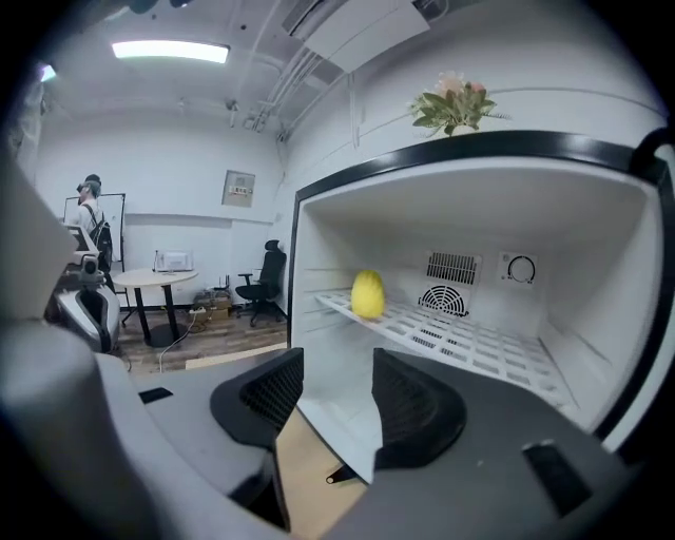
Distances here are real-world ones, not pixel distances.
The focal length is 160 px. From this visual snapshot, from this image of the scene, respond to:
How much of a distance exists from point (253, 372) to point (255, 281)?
8.846ft

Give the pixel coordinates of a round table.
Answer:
(152, 278)

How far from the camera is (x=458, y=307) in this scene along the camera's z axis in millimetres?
237

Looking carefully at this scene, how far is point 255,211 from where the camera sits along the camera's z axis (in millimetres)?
2318

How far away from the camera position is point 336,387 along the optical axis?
344 mm

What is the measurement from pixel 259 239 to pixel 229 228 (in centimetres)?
52.3

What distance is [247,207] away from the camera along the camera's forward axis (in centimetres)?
221.6

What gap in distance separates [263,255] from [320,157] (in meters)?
1.784

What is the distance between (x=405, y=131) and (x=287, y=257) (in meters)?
2.024

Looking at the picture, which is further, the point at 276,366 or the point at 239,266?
the point at 239,266

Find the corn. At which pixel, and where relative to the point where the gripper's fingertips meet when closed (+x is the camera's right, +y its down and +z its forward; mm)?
(366, 294), offset (42, -21, 91)

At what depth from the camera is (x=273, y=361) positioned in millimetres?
71

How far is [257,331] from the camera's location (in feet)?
6.131

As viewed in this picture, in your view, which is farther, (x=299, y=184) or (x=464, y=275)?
(x=299, y=184)

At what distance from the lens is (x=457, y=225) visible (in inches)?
7.43

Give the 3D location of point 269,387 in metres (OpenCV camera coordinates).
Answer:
(-0.032, 0.054, 0.060)

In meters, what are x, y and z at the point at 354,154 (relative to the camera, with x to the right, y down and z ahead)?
(0.134, -0.970, 1.166)

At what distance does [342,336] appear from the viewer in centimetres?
35.2

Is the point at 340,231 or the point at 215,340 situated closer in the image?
the point at 340,231
